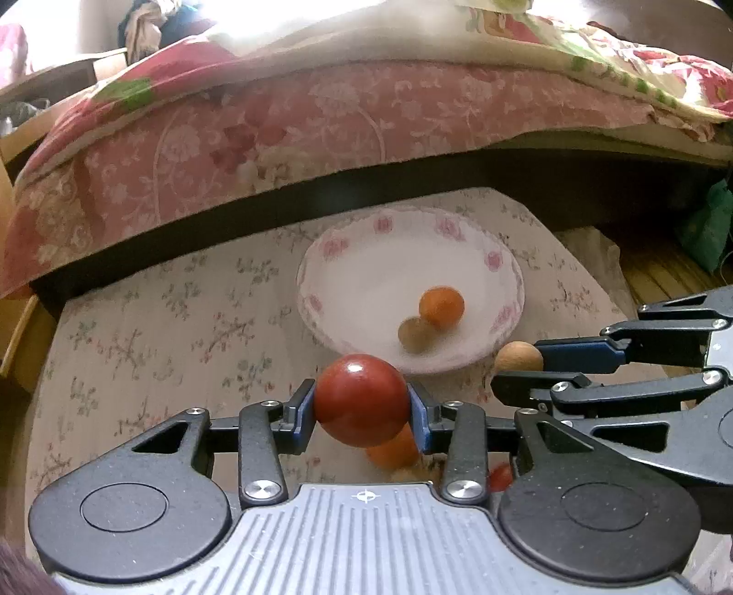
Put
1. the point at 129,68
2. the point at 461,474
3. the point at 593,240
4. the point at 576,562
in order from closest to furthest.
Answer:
the point at 576,562 < the point at 461,474 < the point at 129,68 < the point at 593,240

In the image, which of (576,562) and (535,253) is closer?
(576,562)

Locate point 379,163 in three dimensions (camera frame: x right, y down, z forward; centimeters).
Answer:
(1.4, -15.7, 34.6)

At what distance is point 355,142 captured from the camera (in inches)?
12.88

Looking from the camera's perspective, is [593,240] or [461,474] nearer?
[461,474]

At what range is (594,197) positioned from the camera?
48.3 centimetres

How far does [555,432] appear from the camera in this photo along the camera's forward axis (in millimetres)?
82

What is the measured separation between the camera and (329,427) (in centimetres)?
12.8

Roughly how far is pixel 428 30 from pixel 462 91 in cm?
8.4

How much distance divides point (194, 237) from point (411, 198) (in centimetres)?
25.3

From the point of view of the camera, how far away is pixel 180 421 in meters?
0.09

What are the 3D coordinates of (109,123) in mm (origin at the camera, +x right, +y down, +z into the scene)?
(-257, -186, 231)

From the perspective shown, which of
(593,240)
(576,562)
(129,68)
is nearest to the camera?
(576,562)

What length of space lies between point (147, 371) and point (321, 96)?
0.31 metres

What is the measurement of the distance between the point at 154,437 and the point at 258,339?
0.656 feet

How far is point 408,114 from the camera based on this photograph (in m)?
0.32

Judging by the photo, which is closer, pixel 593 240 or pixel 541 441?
pixel 541 441

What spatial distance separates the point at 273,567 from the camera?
0.04 meters

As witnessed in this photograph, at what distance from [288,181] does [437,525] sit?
1.110 ft

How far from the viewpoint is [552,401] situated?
0.12 m

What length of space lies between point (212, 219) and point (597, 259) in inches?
30.95

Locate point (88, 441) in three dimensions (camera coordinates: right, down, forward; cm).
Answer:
(-23.5, 11.2, 20.2)

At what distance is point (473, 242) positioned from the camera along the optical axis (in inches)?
11.95
